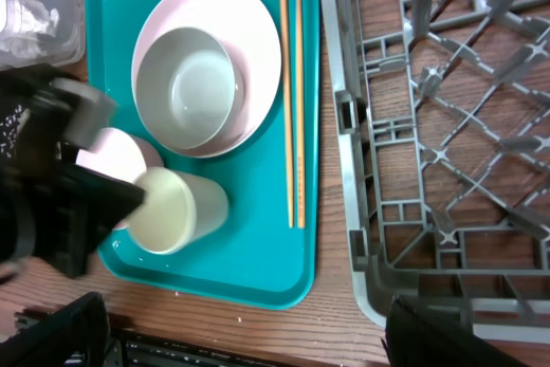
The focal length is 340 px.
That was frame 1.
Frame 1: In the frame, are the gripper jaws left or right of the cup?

Right.

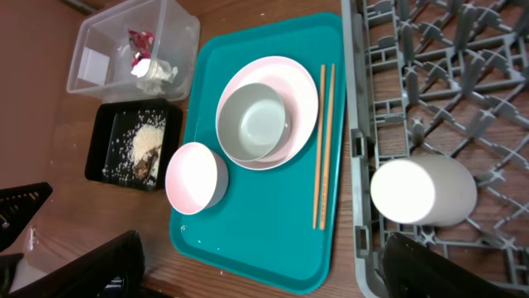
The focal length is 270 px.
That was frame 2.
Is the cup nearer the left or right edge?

Right.

